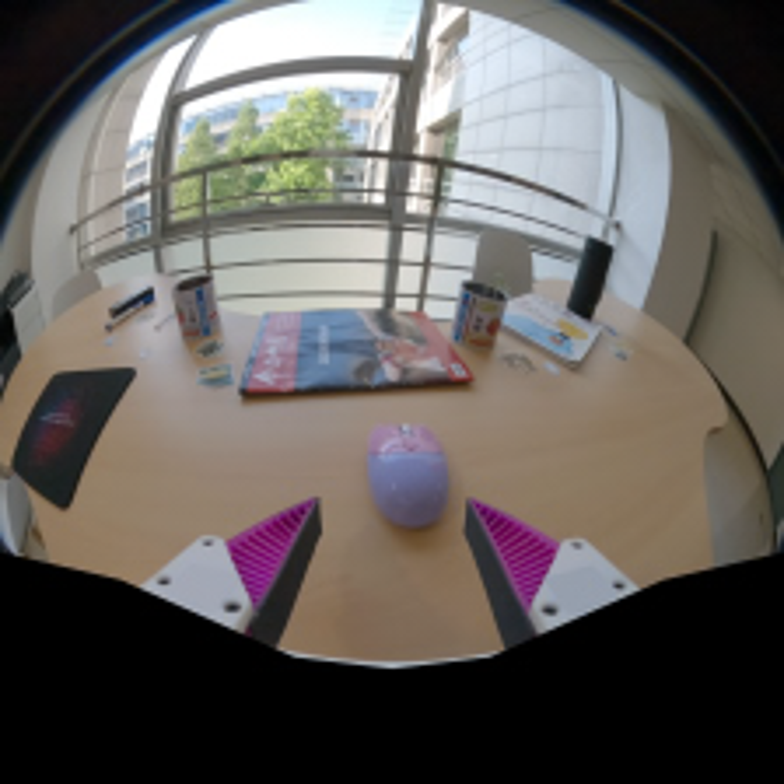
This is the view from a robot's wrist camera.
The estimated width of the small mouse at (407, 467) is 5.6 cm.
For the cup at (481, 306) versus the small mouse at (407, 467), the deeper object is the cup.
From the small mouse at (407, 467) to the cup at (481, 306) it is 27.5 cm.
